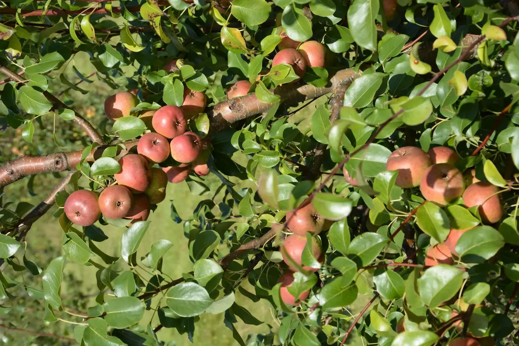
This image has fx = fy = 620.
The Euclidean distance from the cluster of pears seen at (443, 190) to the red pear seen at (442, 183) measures 0.7 cm.
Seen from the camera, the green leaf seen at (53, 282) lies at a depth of 78.0 cm.
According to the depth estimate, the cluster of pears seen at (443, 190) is 71.3 cm from the camera.
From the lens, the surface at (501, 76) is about 76.8 cm away.
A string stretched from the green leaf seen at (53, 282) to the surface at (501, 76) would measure 61.2 cm.
